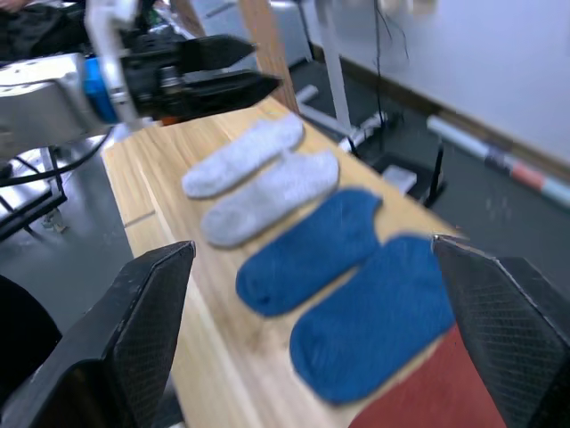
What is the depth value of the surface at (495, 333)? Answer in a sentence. The surface at (495, 333) lies at roughly 0.075m from the camera.
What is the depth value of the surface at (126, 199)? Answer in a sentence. The surface at (126, 199) lies at roughly 0.494m from the camera.
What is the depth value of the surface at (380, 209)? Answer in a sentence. The surface at (380, 209) lies at roughly 0.368m from the camera.
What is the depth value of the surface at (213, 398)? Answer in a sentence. The surface at (213, 398) lies at roughly 0.287m from the camera.
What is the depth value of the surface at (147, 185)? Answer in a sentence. The surface at (147, 185) lies at roughly 0.501m from the camera.
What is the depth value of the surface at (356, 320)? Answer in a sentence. The surface at (356, 320) lies at roughly 0.292m from the camera.
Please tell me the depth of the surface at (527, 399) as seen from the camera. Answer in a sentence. Seen from the camera, the surface at (527, 399) lies at a depth of 0.066m.
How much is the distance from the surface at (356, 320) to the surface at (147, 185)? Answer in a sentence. From the surface at (356, 320) to the surface at (147, 185) it is 0.359m.
